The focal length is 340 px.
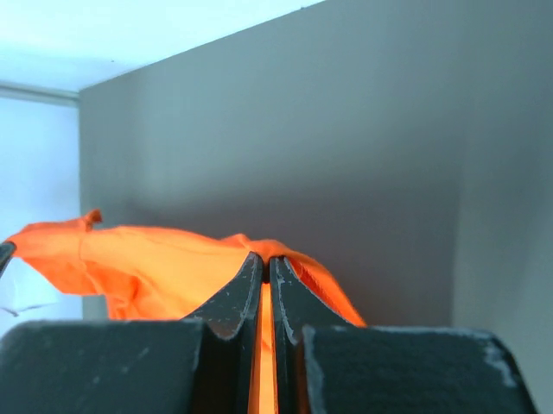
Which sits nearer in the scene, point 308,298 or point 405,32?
point 308,298

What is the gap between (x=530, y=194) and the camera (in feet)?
0.584

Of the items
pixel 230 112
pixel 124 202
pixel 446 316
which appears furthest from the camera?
pixel 124 202

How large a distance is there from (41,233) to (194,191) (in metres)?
0.268

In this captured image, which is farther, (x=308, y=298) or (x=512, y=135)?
(x=512, y=135)

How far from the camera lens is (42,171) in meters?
0.727

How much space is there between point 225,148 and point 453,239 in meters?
0.238

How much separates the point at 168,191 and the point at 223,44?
7.81 inches

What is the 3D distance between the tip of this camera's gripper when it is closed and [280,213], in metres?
0.160

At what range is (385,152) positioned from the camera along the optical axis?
23.5 centimetres

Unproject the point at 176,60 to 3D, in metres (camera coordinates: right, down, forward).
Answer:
(-0.125, -0.187, 0.420)

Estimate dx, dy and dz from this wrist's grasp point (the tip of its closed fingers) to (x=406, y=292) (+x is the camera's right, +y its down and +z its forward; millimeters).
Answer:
(92, 36, 79)

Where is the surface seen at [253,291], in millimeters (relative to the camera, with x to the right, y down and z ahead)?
(-7, 23, 97)

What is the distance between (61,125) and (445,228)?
808mm

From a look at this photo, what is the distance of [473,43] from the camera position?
0.635 feet

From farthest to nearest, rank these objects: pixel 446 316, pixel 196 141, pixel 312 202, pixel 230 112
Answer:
1. pixel 196 141
2. pixel 230 112
3. pixel 312 202
4. pixel 446 316

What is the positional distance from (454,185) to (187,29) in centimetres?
29.6

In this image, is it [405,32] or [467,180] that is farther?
[405,32]

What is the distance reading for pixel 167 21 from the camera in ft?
1.072

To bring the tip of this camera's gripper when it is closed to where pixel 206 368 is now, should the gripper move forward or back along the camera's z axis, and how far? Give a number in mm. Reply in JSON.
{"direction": "back", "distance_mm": 115}

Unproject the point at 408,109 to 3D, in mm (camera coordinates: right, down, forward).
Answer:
(87, -67, 222)

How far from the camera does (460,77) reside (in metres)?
0.199

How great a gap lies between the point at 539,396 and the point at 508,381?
0.207 metres

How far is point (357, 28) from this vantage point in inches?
9.65

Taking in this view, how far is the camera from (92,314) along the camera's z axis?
722mm

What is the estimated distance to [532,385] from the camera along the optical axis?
7.12 inches

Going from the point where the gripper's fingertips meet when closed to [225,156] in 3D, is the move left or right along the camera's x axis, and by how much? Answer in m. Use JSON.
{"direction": "left", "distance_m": 0.051}
